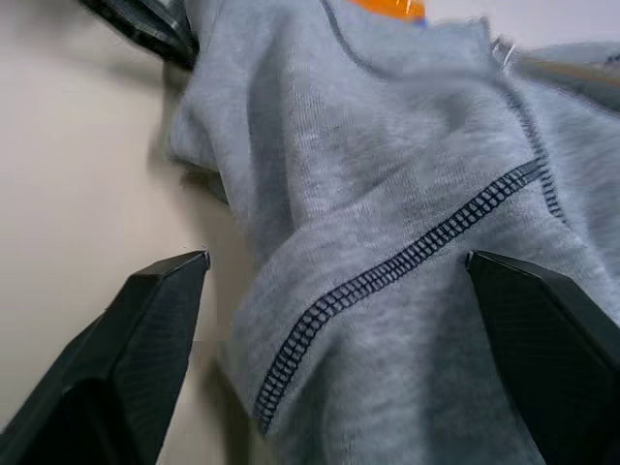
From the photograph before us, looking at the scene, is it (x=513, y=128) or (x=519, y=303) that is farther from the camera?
(x=513, y=128)

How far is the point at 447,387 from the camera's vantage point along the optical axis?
8.5 centimetres

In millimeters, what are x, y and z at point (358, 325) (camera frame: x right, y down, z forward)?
(12, 21, 85)

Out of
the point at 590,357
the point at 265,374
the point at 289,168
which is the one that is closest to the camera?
the point at 590,357

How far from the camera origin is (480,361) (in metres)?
0.086

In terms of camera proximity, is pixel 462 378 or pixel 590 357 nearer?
pixel 590 357

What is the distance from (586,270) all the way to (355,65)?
0.106 m

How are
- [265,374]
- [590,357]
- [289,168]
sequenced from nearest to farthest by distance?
1. [590,357]
2. [265,374]
3. [289,168]

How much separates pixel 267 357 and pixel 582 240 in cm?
9.1

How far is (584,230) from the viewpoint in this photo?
10.6 cm

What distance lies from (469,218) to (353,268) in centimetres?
3.3

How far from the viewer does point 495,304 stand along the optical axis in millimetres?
85

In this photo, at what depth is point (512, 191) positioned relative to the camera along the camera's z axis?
98 millimetres

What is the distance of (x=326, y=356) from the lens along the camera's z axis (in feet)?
0.265

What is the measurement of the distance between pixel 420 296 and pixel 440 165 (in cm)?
3.6

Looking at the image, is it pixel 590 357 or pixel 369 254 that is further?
pixel 369 254

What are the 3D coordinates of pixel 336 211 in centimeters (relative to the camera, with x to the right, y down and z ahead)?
(0.8, -0.5, 10.2)

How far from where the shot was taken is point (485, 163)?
10.0 cm

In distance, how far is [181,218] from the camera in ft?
0.499

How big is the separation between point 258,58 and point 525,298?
0.414ft

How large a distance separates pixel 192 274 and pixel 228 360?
25 mm

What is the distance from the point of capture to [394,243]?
0.316ft

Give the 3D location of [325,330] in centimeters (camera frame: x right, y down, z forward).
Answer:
(0.4, 2.1, 8.3)
